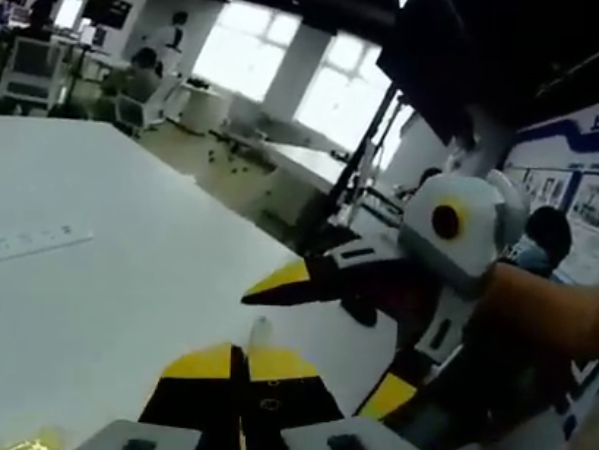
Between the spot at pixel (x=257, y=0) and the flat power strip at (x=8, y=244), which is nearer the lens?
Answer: flat power strip at (x=8, y=244)
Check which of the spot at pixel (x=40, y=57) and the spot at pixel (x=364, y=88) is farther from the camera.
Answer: spot at pixel (x=364, y=88)
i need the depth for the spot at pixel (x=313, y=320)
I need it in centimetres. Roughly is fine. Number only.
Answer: 59
